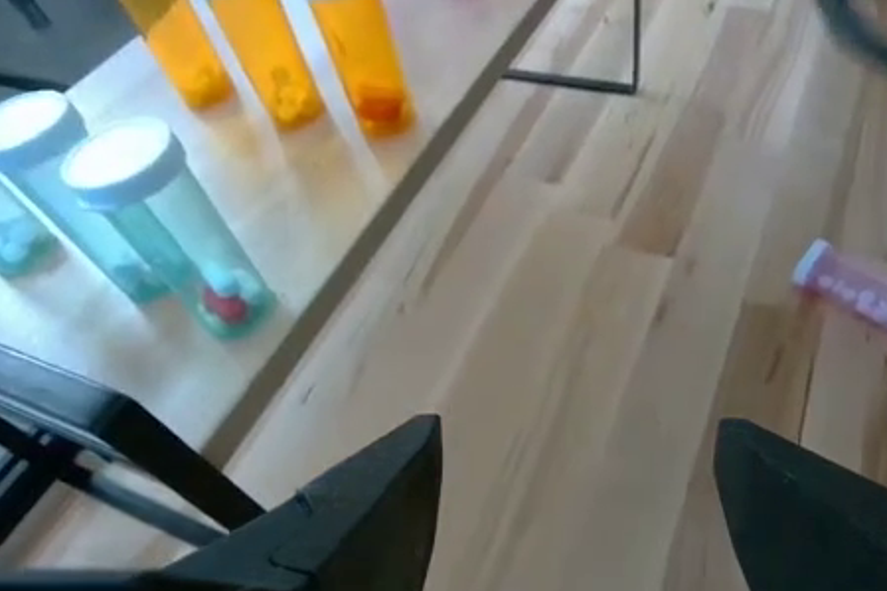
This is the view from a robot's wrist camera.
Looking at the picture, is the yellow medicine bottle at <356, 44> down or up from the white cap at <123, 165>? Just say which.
up
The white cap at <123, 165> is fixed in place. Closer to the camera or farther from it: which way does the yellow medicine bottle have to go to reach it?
closer
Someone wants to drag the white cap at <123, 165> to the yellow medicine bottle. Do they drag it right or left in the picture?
right
